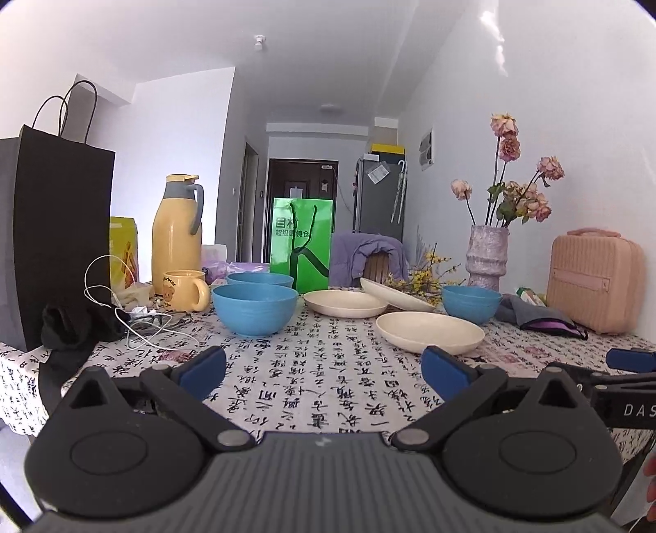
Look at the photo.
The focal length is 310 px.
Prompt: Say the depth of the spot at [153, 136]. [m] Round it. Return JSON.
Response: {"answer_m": 2.73}

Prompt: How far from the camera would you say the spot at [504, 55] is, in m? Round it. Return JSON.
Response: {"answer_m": 1.04}

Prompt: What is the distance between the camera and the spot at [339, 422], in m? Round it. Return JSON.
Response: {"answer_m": 0.27}

